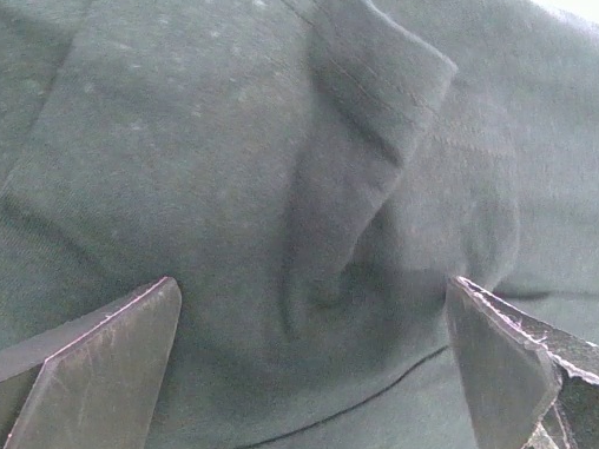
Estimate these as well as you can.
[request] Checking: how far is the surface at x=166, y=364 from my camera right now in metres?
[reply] 0.149 m.
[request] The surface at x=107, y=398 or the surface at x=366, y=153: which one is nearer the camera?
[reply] The surface at x=107, y=398.
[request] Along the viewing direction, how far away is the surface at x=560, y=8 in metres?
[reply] 0.169 m.
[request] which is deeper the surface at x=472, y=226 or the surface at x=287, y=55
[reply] The surface at x=472, y=226.
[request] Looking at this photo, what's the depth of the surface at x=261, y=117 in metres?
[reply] 0.144 m.
